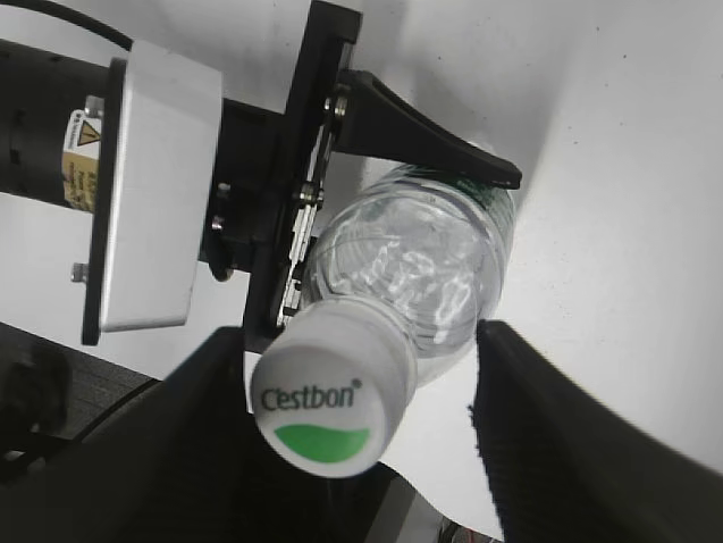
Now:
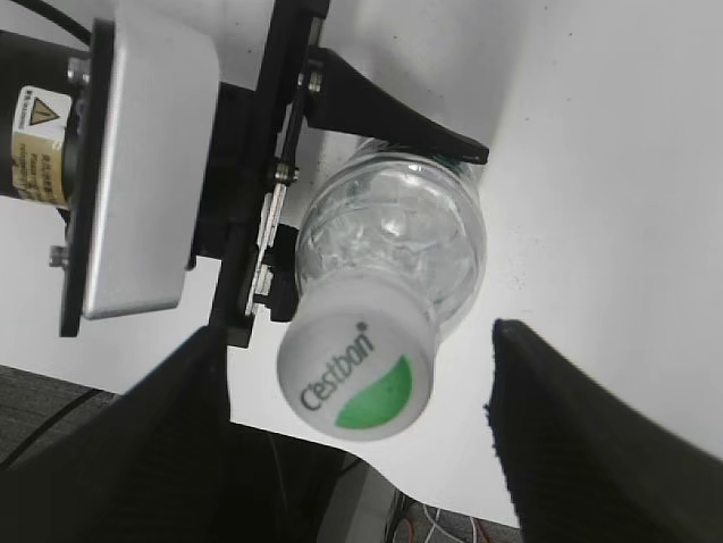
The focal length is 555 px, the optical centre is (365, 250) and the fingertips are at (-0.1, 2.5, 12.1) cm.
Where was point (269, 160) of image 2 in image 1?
[295, 181]
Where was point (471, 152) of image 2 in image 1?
[502, 178]
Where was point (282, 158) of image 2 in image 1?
[311, 178]
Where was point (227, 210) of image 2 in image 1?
[250, 230]
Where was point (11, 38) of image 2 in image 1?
[67, 63]
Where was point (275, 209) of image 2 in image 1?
[305, 226]
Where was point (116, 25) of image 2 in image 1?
[126, 66]
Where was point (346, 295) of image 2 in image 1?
[314, 332]
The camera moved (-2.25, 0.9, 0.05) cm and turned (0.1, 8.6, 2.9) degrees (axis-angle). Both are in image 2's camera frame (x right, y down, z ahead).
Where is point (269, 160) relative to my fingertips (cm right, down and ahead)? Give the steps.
Match in image 1: (295, 181)
Lens distortion: small
Without the rotation = (295, 181) rotated by (-0.1, -8.6, -2.9) degrees = (205, 186)
Disparity in x = 205 − 269 = -64 px
Pixels from centre = 205 − 365 = -160 px
Depth = (focal length × move right − pixels from centre × move ahead) ÷ disparity = (555 × (-2.25) − (-160) × 0.05) ÷ (-64) = (-1248.75 − (-8)) ÷ (-64) = -1240.75 ÷ (-64) = 19.4 cm
Right of the camera = (x − centre x) × depth ÷ focal length = (269 − 365) × 19.4 ÷ 555 = -3.4 cm
Down from the camera = (y − centre y) × depth ÷ focal length = (160 − 250) × 19.4 ÷ 555 = -3.1 cm
Offset = (right, down, depth) − fingertips = (-3.4, -3.1, 19.4) − (-0.1, 2.5, 12.1) = (-3.3, -5.6, 7.3) cm
Would closing now pinch that exact spot? no
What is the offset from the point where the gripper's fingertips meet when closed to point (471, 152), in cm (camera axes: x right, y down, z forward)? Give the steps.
Match in image 1: (502, 178)
Lens distortion: small
Without the rotation = (502, 178) rotated by (-0.1, -8.6, -2.9) degrees = (413, 176)
Disparity in x = 413 − 471 = -58 px
Pixels from centre = 413 − 365 = 48 px
Depth = (focal length × move right − pixels from centre × move ahead) ÷ disparity = (555 × (-2.25) − 48 × 0.05) ÷ (-58) = (-1248.75 − 2.4) ÷ (-58) = -1251.15 ÷ (-58) = 21.6 cm
Right of the camera = (x − centre x) × depth ÷ focal length = (471 − 365) × 21.6 ÷ 555 = 4.1 cm
Down from the camera = (y − centre y) × depth ÷ focal length = (152 − 250) × 21.6 ÷ 555 = -3.8 cm
Offset = (right, down, depth) − fingertips = (4.1, -3.8, 21.6) − (-0.1, 2.5, 12.1) = (4.2, -6.3, 9.5) cm
Would closing now pinch that exact spot? no
